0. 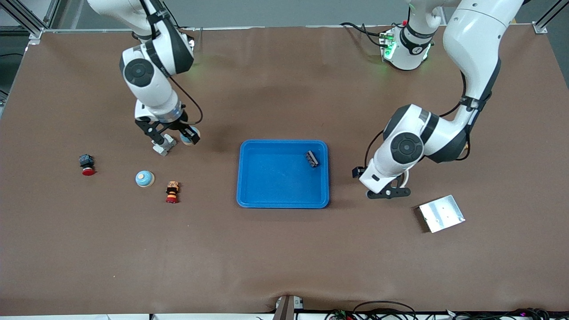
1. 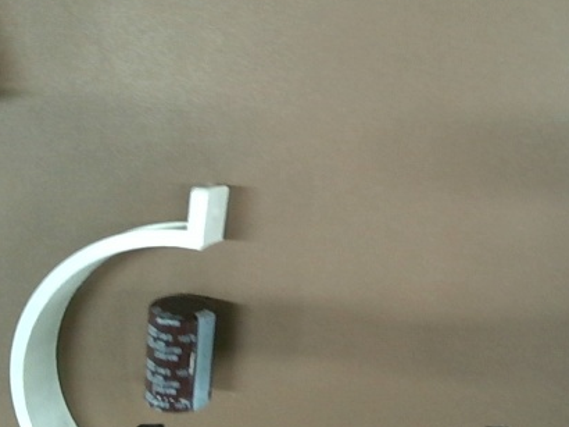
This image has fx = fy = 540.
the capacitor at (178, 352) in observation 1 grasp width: 2.8 cm.
